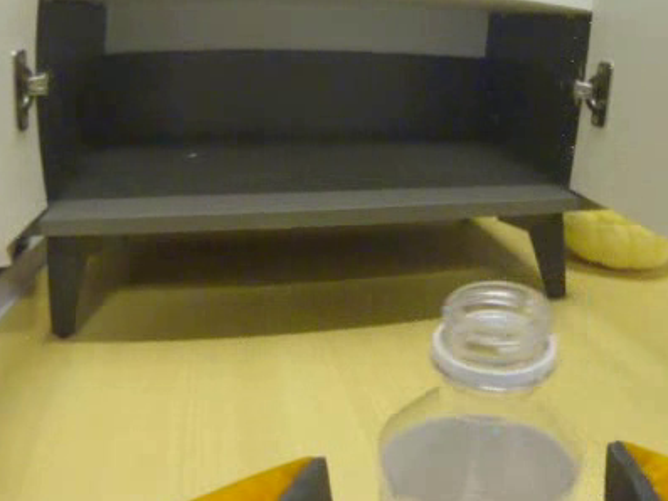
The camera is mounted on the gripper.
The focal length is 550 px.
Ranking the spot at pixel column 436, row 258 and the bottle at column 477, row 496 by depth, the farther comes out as the spot at pixel column 436, row 258.
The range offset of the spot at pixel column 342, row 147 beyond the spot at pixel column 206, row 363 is 18.8 centimetres.
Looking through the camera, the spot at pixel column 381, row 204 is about 40.5 centimetres away.
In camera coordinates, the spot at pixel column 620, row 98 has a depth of 36.6 centimetres.
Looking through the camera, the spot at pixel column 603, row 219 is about 50.1 centimetres away.
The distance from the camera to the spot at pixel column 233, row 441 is 32.2 centimetres.
